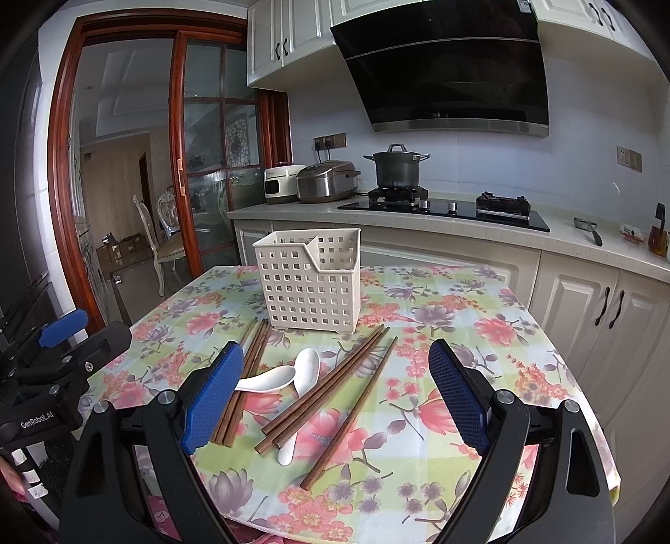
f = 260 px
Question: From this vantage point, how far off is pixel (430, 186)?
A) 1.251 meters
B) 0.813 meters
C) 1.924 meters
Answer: A

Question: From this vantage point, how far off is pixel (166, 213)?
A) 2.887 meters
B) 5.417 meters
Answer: A

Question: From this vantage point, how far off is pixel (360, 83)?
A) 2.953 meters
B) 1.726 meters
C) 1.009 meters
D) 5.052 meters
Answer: C

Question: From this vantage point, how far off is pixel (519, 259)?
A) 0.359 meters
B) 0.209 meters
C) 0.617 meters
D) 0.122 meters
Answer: C

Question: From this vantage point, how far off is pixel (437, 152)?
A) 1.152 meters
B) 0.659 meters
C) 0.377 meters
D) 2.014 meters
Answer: A

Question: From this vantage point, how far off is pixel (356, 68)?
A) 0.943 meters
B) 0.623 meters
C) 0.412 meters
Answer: A

